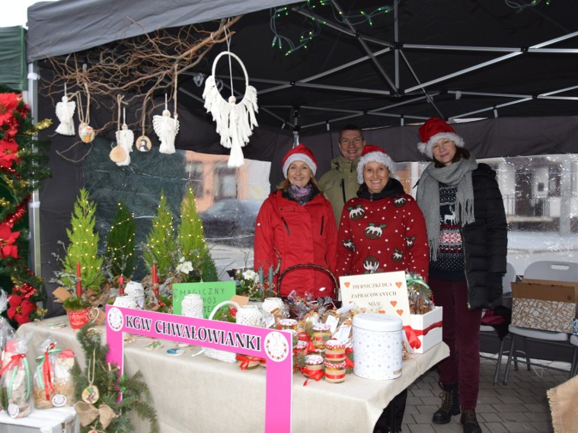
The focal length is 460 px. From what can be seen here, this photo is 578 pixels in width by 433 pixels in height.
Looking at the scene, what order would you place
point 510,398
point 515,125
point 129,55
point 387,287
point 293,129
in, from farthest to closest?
1. point 293,129
2. point 515,125
3. point 510,398
4. point 129,55
5. point 387,287

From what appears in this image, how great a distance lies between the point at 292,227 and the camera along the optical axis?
294 cm

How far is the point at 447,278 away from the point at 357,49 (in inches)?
78.3

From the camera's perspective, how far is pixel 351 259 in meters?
2.82

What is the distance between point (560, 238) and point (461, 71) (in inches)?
84.8

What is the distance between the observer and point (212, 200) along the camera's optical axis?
5099 millimetres

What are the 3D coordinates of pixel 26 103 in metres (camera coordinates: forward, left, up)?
(2.81, 1.62, 0.70)

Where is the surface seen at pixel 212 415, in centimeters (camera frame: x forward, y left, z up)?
(179, 30, -78)

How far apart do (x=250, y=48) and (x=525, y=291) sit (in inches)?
124

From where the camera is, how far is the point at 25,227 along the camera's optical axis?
3.34 meters

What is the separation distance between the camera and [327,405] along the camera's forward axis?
59.6 inches

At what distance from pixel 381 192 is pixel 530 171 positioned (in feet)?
9.67

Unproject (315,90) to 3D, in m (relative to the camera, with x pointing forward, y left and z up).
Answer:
(4.56, -0.27, 1.25)

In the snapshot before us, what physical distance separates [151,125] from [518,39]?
9.48ft

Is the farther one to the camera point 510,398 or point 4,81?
point 510,398

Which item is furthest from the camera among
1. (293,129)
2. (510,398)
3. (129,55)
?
(293,129)

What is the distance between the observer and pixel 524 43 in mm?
3470

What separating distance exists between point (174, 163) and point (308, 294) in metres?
2.75

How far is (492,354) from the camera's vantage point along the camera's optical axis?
488cm

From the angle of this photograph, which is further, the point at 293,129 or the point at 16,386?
the point at 293,129

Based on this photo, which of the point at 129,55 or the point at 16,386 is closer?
the point at 16,386

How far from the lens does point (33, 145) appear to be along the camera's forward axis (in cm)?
279

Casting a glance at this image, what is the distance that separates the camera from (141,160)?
13.6ft
